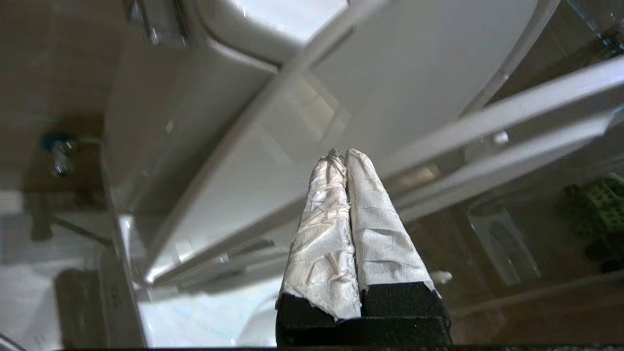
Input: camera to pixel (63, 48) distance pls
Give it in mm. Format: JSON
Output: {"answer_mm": 440}
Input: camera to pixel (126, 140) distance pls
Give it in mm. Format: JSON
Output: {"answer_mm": 368}
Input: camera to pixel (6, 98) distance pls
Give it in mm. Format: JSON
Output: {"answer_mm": 478}
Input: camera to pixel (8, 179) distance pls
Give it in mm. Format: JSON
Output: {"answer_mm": 632}
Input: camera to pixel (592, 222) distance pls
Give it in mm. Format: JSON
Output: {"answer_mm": 1285}
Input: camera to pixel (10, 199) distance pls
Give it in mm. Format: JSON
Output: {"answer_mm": 661}
